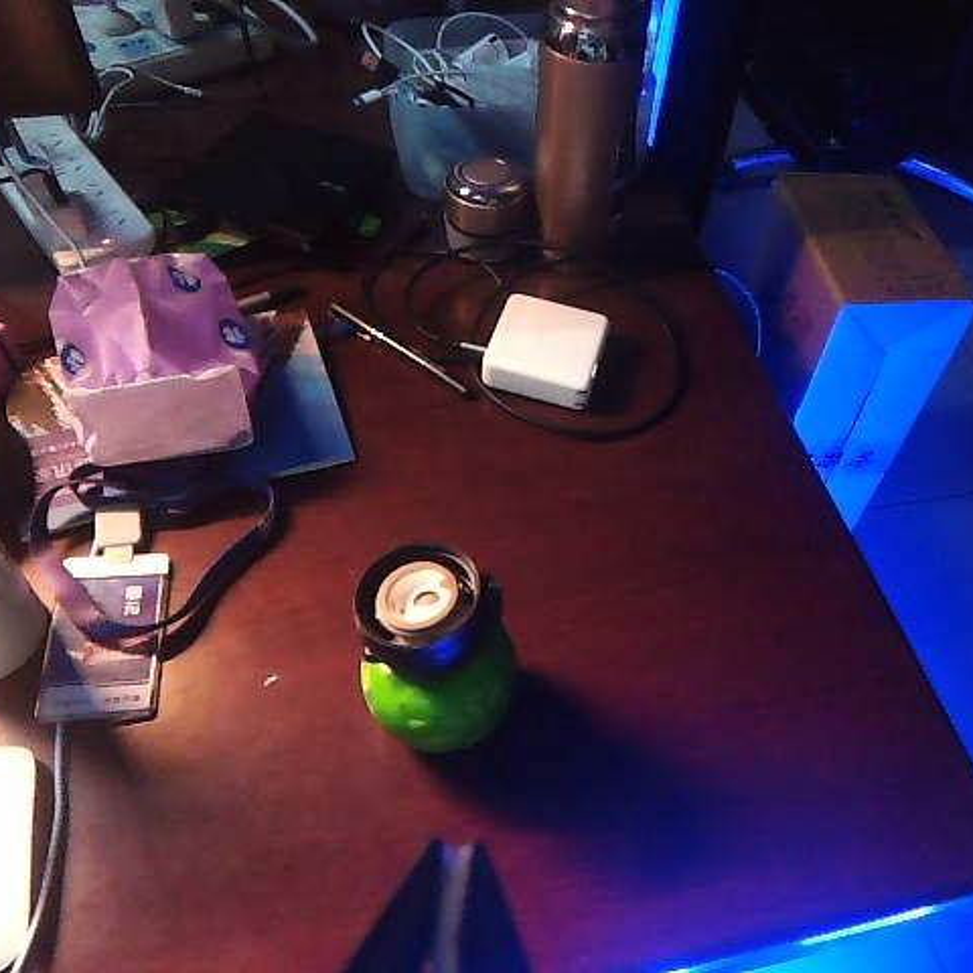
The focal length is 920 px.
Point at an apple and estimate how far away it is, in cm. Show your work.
Position in the image: (442, 692)
Opposite edges: (376, 715), (514, 676)
Size in the image = sqrt((514 - 376)^2 + (715 - 676)^2) = 143 px
Actual size ≈ 7.3 cm
Distance from the camera = focal length * actual size / size in the image = 920 * 7.3 / 143 = 47.0 cm
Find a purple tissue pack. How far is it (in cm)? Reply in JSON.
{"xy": [151, 355], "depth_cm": 54.5}
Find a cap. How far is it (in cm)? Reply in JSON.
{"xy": [418, 601], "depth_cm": 43.8}
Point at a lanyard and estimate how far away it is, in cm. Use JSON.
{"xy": [102, 639], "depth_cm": 52.7}
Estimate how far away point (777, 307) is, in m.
0.813
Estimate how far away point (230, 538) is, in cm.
58.3
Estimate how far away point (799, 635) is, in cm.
56.8
